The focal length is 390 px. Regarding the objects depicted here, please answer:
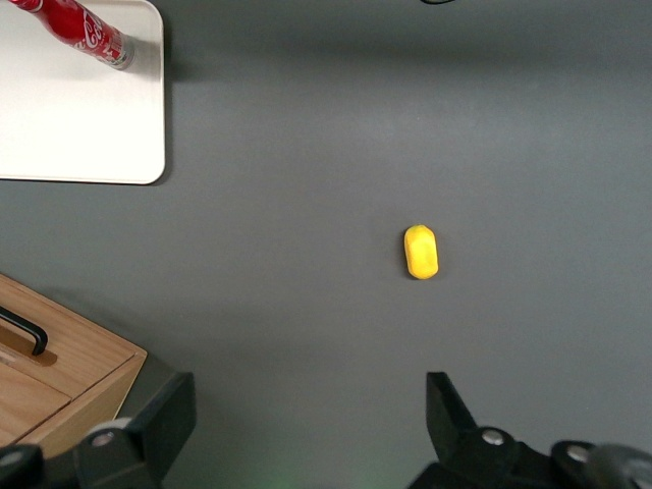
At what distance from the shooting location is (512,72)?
0.584 meters

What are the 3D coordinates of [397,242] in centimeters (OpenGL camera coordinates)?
(10.5, 0.3, -62.1)

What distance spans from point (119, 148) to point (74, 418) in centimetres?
38.4

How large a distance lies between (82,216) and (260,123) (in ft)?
1.058

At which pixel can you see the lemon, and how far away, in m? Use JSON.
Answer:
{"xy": [421, 253], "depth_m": 0.578}

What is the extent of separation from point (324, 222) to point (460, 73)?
30.4 cm

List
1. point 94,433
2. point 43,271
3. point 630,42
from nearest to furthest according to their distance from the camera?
1. point 94,433
2. point 630,42
3. point 43,271

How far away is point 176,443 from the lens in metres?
0.122

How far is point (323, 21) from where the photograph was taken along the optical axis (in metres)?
0.578

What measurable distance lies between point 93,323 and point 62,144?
0.952 feet

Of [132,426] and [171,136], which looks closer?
[132,426]

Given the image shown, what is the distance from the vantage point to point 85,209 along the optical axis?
62.0cm

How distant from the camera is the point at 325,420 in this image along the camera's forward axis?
2.176 ft

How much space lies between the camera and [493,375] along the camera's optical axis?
649mm

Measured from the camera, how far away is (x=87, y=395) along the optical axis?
498 millimetres

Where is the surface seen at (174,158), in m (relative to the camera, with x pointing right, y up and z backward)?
(-0.243, 0.134, -0.608)

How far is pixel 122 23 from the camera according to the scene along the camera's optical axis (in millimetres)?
581

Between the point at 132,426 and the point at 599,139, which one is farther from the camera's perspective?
the point at 599,139
